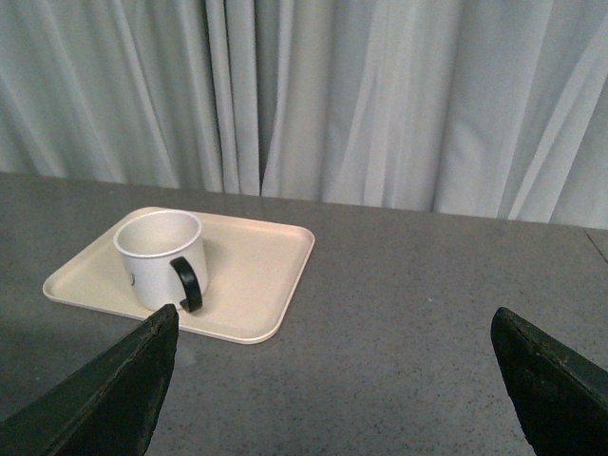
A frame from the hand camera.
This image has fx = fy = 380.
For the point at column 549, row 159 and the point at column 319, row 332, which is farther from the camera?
the point at column 549, row 159
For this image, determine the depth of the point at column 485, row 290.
around 46.8 centimeters
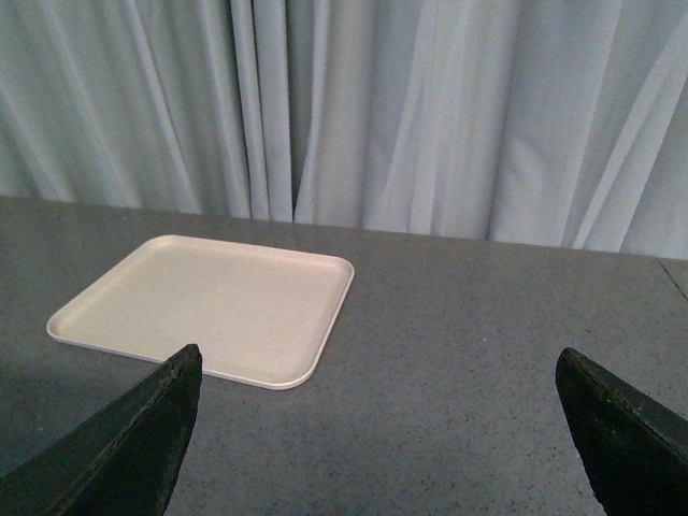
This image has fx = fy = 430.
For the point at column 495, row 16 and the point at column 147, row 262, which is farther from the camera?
the point at column 147, row 262
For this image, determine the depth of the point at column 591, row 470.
around 8.6 centimeters
